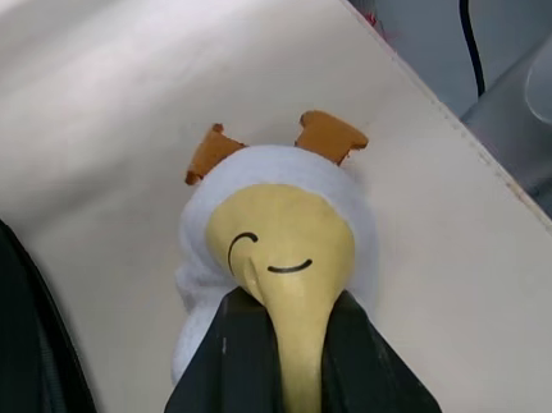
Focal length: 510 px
1. In this picture, how far from the camera is the point at 14,15 in cm?
25.3
2. In this picture, how far from the camera is the point at 115,96 in cm?
20.2
3. In this picture, how far from the camera is the point at 67,9 in cm?
24.7
